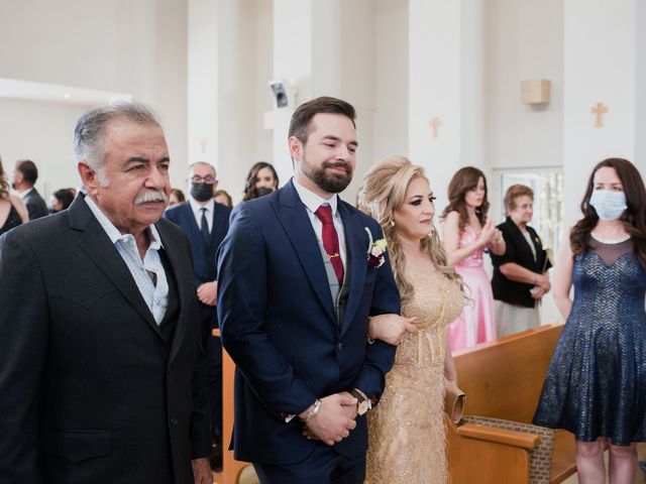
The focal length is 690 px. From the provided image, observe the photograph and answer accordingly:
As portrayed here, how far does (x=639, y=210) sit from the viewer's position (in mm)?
3309

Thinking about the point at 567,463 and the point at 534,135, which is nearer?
the point at 567,463

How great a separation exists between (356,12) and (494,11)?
2.46m

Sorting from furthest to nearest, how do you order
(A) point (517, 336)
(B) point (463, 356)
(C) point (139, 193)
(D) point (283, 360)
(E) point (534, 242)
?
(E) point (534, 242) → (A) point (517, 336) → (B) point (463, 356) → (D) point (283, 360) → (C) point (139, 193)

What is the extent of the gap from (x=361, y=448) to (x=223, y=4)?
10.1 m

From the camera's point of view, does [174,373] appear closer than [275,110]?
Yes

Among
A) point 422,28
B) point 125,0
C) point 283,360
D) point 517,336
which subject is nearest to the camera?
point 283,360

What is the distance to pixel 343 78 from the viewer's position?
11.1 meters

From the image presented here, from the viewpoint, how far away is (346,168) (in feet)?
7.43

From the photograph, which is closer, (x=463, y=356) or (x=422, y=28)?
(x=463, y=356)

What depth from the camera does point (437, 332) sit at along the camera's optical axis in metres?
2.80

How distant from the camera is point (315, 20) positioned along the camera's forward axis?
9656 mm

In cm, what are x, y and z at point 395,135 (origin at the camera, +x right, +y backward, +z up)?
(119, -1139, 175)

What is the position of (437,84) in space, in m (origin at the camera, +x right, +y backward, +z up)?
(1.43, -8.68, 1.98)

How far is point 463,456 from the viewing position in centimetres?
320

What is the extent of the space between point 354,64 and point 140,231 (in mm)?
9866

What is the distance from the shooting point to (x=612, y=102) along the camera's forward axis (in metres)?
7.05

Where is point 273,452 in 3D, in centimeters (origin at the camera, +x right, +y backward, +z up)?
(-15, -213, -65)

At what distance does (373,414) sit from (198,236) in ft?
8.03

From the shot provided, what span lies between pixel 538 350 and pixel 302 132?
2786 mm

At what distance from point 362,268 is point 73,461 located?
106cm

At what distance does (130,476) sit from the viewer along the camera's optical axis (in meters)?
1.67

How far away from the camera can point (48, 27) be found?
10.8 meters
